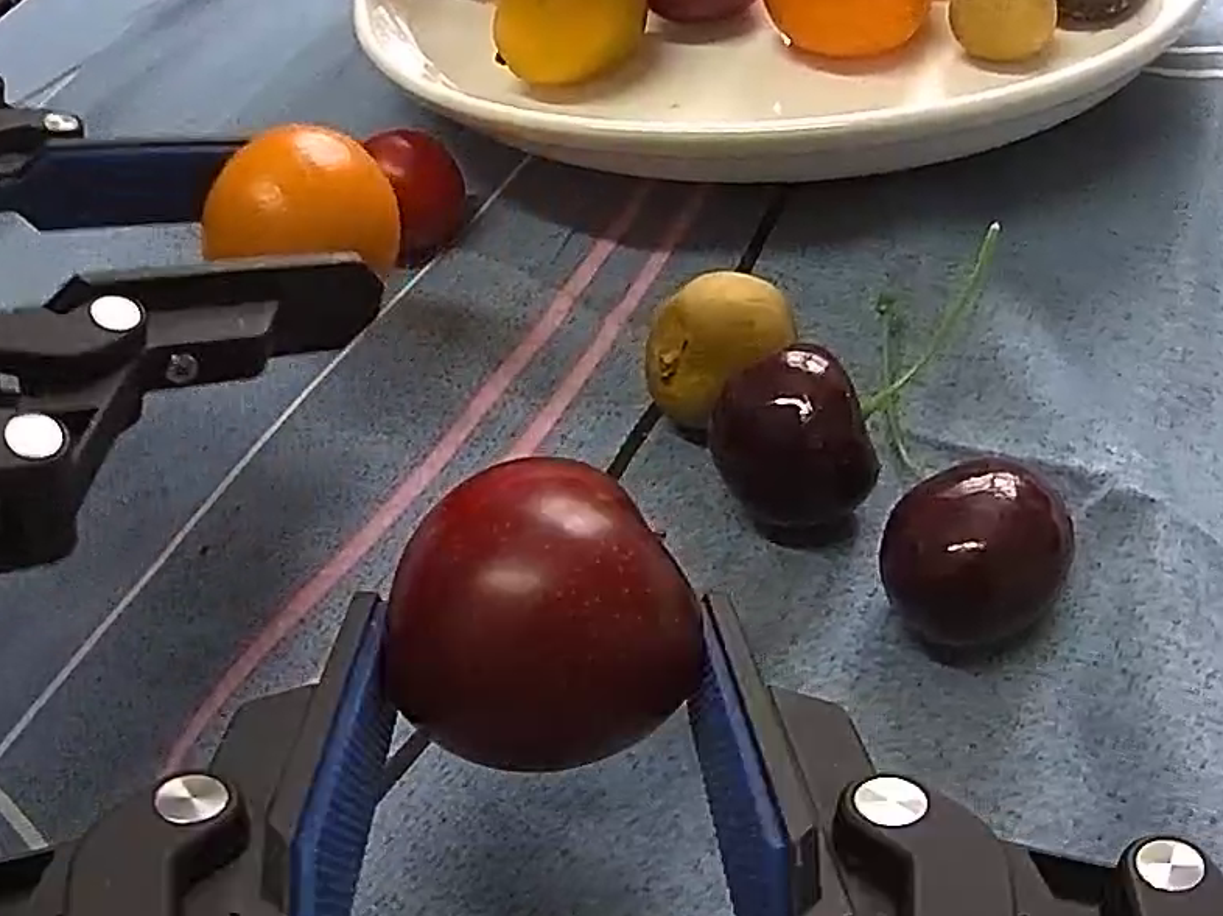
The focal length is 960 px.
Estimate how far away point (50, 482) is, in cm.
9.9
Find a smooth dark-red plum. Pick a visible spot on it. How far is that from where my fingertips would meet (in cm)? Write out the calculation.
Where the fingertips would meet: pixel (552, 642), depth ≈ 12.9 cm
Smooth dark-red plum: pixel (543, 611), depth ≈ 10.0 cm
Forward = object depth - fingertip depth = 10.0 - 12.9 = -2.9 cm
Right of the fingertips ≈ -0.1 cm
Down from the fingertips ≈ -1.2 cm
Total distance = √(forward² + right² + down²) = √((-2.9)² + (-0.1)² + (-1.2)²) = 3.1 cm
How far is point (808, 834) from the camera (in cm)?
7.5
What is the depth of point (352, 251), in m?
0.16
